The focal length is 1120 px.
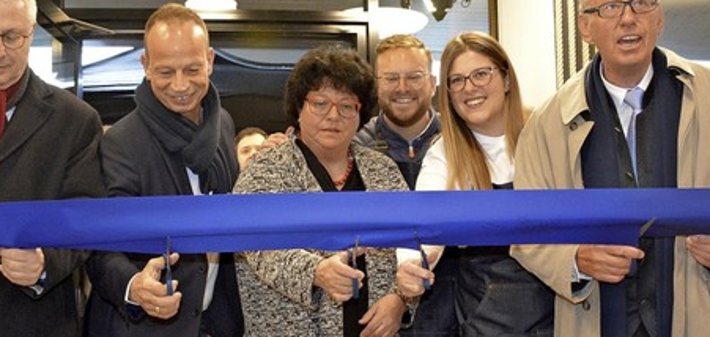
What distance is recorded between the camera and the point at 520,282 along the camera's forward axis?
2889 mm

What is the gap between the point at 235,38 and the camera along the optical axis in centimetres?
662

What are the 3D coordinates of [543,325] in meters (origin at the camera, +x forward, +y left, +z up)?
(2.86, -0.48, -0.40)

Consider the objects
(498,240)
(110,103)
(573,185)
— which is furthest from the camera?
(110,103)

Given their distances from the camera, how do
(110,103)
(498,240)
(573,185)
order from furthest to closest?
(110,103) > (573,185) > (498,240)

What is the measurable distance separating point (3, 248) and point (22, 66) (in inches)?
21.4

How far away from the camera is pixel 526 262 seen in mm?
2722

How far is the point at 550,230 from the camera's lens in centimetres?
229

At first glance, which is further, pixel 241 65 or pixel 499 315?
pixel 241 65

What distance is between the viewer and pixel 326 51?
3.12m

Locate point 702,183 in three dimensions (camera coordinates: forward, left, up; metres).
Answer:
(2.64, -0.81, -0.03)

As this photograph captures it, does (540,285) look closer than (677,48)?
Yes

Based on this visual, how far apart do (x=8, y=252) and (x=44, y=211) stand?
0.71 feet

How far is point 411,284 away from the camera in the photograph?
251cm

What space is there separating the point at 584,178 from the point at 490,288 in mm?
376

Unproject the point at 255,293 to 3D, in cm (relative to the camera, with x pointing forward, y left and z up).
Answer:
(290, 26, -32)

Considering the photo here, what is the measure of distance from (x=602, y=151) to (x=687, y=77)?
0.89ft

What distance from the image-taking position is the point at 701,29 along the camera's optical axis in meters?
6.84

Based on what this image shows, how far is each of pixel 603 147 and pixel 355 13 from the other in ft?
12.9

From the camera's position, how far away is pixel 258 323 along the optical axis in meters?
2.88

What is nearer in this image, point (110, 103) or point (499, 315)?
point (499, 315)

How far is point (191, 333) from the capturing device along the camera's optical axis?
9.10 feet

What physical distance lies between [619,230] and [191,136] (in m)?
1.16
